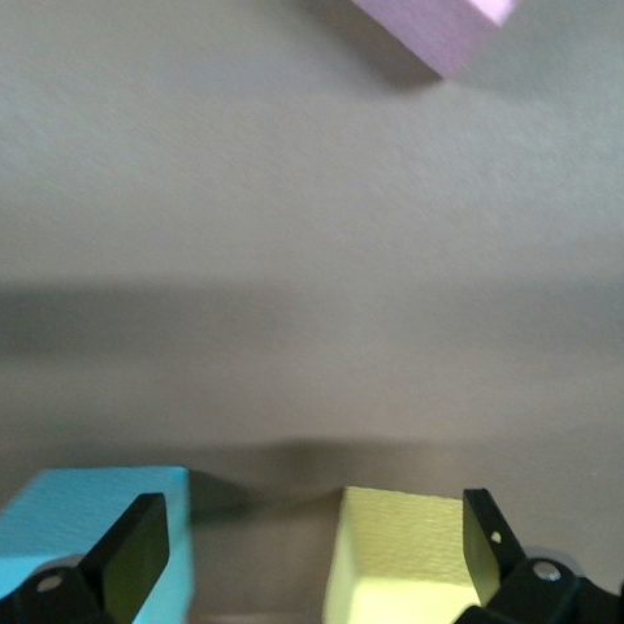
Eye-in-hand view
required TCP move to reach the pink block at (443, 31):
4.1 cm to the right; 15.0 cm up; 1.5 cm forward
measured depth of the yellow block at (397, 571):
17.4 cm
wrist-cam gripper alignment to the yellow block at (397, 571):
2.7 cm to the right; 3.1 cm down
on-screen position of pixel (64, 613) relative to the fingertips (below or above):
below
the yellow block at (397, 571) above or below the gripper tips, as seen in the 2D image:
below
